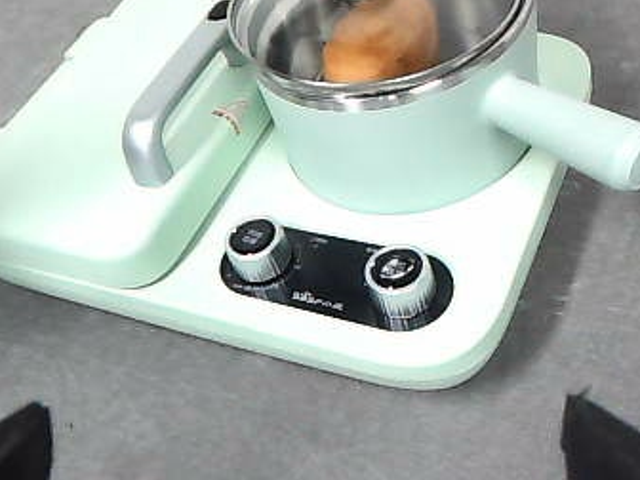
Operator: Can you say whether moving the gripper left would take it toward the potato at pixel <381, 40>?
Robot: nope
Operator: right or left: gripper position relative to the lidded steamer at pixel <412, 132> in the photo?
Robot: left
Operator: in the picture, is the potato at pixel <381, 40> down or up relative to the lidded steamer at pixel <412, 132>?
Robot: up
